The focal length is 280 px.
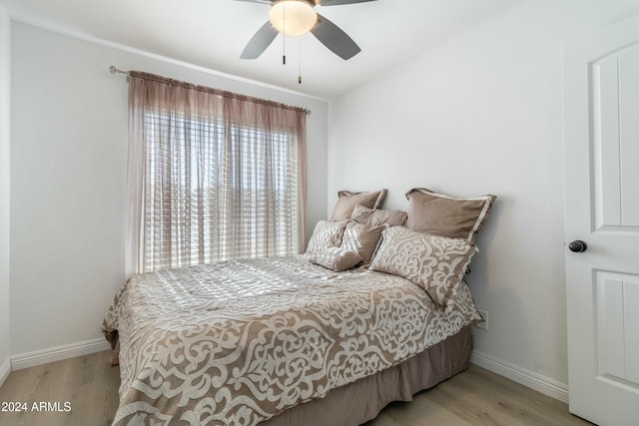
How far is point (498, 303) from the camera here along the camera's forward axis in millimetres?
2004

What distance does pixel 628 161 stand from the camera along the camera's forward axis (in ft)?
4.58

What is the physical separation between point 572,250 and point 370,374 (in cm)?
128

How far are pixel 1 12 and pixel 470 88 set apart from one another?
3.33m

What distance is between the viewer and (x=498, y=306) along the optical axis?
200 cm

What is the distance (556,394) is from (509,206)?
1.17 metres

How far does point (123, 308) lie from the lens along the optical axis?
72.1 inches

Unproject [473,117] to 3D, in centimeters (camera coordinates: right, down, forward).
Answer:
(117, -73, 215)

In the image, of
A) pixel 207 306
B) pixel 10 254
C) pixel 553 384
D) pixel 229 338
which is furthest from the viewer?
pixel 10 254

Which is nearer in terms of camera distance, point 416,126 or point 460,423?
point 460,423

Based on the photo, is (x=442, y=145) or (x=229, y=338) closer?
(x=229, y=338)

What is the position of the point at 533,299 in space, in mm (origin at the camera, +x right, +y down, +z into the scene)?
(1383, 561, 1835)

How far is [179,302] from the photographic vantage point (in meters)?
1.47

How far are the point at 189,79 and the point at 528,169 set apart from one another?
293 centimetres

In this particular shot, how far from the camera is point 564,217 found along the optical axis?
63.7 inches

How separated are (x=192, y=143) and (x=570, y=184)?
2.86 meters

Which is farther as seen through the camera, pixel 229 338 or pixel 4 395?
pixel 4 395

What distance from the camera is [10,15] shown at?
6.66 ft

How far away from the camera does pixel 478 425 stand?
58.5 inches

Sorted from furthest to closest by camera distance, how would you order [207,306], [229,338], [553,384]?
1. [553,384]
2. [207,306]
3. [229,338]

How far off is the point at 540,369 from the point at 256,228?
2.54 m

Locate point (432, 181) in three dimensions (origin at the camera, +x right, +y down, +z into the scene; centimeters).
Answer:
(97, -27, 244)

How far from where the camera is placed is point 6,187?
200cm
